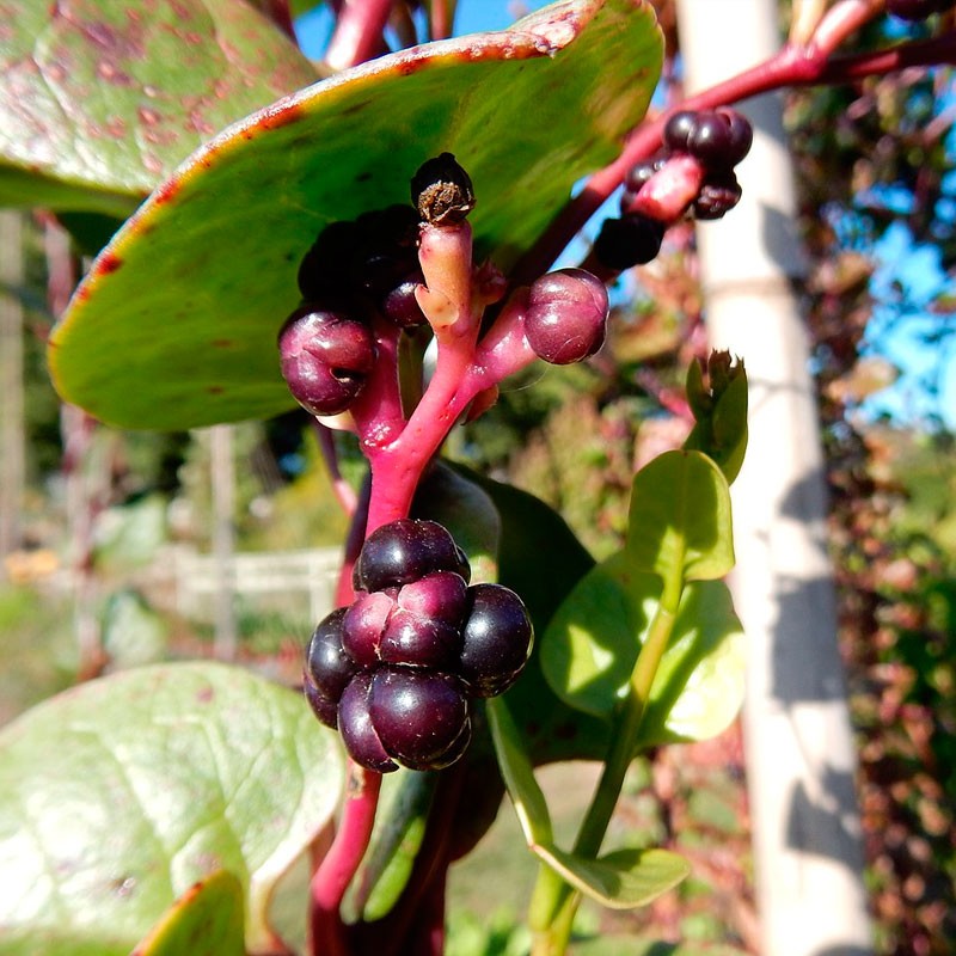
| the berry cluster seen at 412,650 depth | 3.6 inches. |
| the point at 449,246 depth | 3.5 inches. |
| the small round fruit seen at 406,555 depth | 3.7 inches. |
